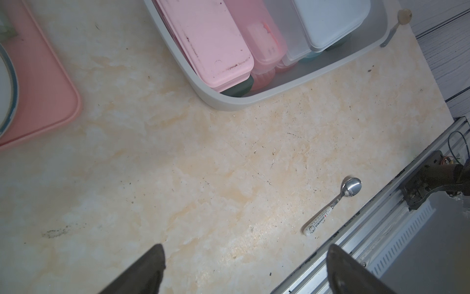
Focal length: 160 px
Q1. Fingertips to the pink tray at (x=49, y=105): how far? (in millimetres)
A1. About 333 mm from the pink tray at (x=49, y=105).

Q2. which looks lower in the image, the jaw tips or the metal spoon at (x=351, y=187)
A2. In the image, the jaw tips appear lower than the metal spoon at (x=351, y=187).

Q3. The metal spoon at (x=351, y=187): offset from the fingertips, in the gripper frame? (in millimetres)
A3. Move the gripper 246 mm to the right, 136 mm down and 230 mm forward.

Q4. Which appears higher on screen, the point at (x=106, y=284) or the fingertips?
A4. The fingertips are higher in the image.

